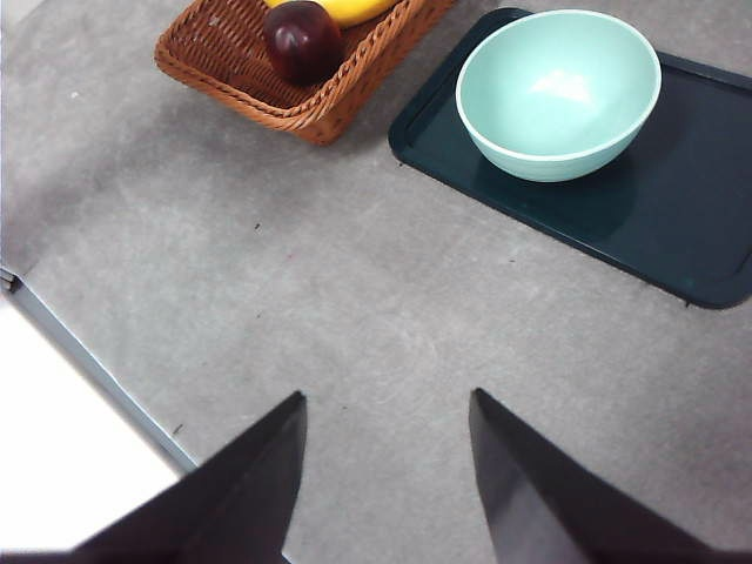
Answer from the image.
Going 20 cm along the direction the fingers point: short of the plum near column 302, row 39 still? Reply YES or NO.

YES

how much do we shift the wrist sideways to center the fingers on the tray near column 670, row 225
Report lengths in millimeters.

Right by 175 mm

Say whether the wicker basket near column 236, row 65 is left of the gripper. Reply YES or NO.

YES

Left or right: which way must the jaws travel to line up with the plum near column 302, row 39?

Left

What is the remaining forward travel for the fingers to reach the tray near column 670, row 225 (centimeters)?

21.4 cm

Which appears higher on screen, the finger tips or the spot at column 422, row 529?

The finger tips

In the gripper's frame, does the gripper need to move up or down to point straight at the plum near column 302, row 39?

Up

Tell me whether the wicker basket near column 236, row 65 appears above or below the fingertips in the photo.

Above

